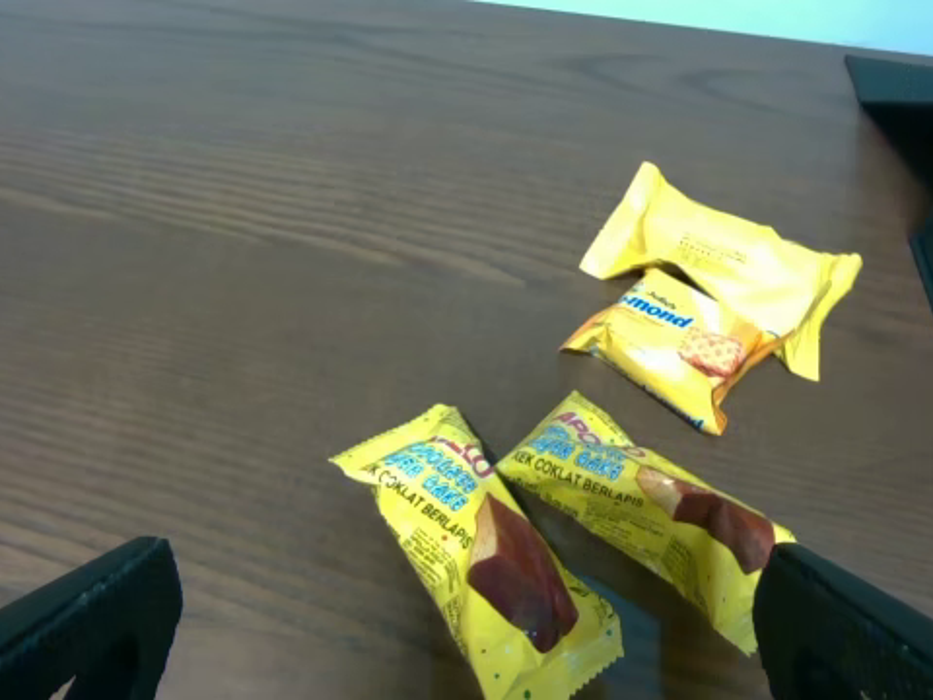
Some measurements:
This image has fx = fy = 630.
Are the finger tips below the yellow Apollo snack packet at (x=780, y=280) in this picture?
yes
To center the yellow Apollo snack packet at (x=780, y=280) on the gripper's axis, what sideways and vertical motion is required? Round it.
14 cm right, 2 cm down
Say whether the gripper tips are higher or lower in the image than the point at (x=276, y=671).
higher
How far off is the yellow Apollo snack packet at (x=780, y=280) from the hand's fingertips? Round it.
~24 cm
